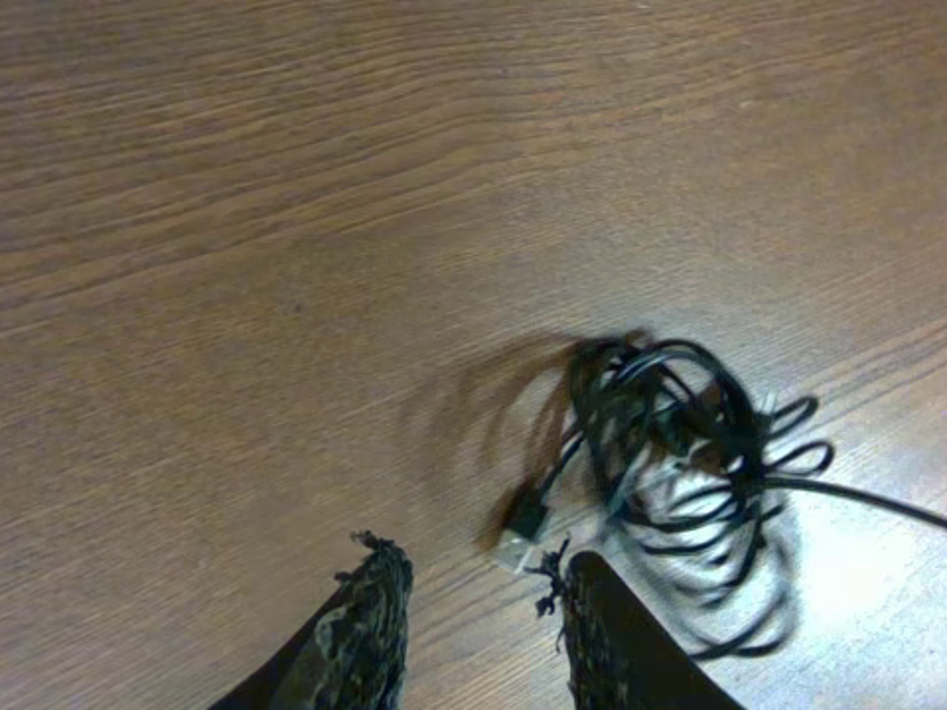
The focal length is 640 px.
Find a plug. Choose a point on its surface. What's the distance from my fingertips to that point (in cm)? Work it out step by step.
Where the fingertips would meet: at (494, 582), depth ≈ 9.5 cm
Plug: at (527, 513), depth ≈ 25.8 cm
Ahead = object depth - fingertip depth = 25.8 - 9.5 = 16.3 cm
Right of the fingertips ≈ 1.2 cm
Down from the fingertips ≈ 3.0 cm
Straight-line distance = sqrt(ahead^2 + right^2 + down^2) = sqrt(16.3^2 + 1.2^2 + 3.0^2) = 16.6 cm
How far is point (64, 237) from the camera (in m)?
0.19
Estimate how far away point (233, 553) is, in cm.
21.4
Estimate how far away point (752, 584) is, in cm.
31.0
